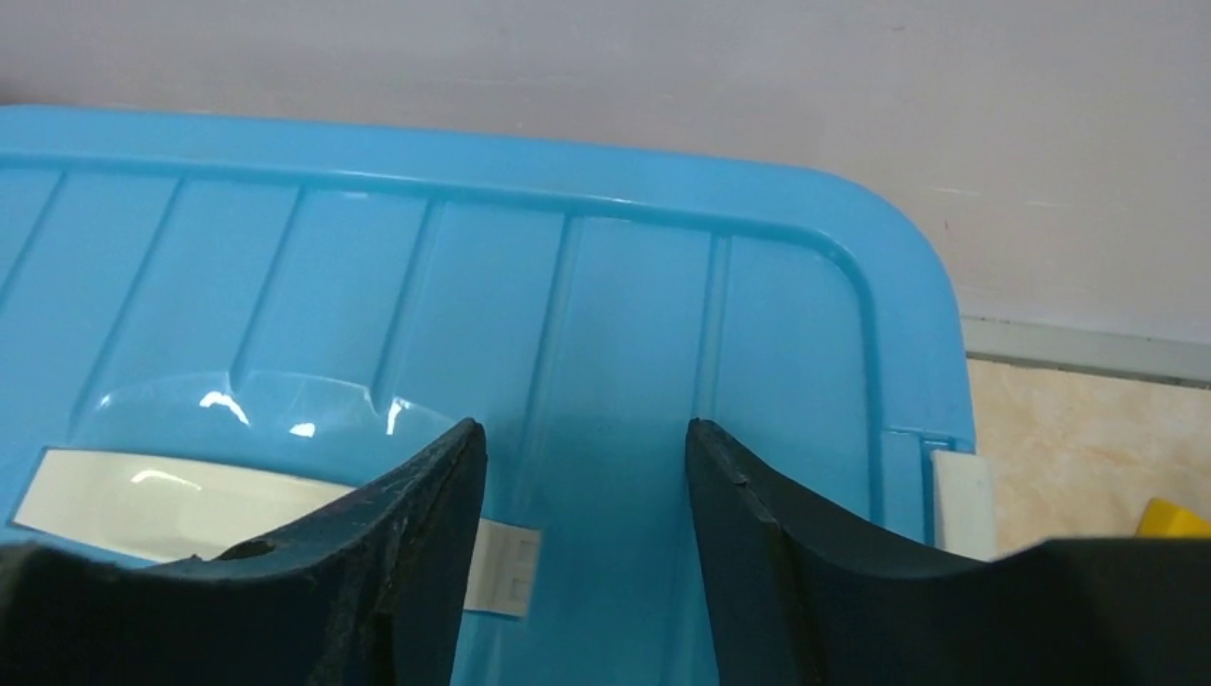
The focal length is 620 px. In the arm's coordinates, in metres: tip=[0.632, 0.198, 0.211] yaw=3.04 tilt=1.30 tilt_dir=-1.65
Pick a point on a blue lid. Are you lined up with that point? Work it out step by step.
Blue lid: pixel (279, 275)
Spot straight below the gripper: (590, 435)
Gap right in the picture ≈ -0.087 m
Gap up in the picture ≈ 0.046 m
Picture right, in the arm's axes = (cos(yaw), sin(yaw)) = (cos(3.04), sin(3.04)) = (-0.995, 0.101)
Picture up, in the arm's axes = (-sin(yaw), cos(yaw)) = (-0.101, -0.995)
Move = gap right × picture right + gap up × picture up = -0.087 × (-0.995, 0.101) + 0.046 × (-0.101, -0.995) = (0.082, -0.055) m
New position = tip + move = (0.632, 0.198) + (0.082, -0.055) = (0.714, 0.143) m
Length of the move = √(0.082² + (-0.055)²) = 0.099 m
Lined up (within 0.02 m)? 0.099 ≥ 0.02, so no
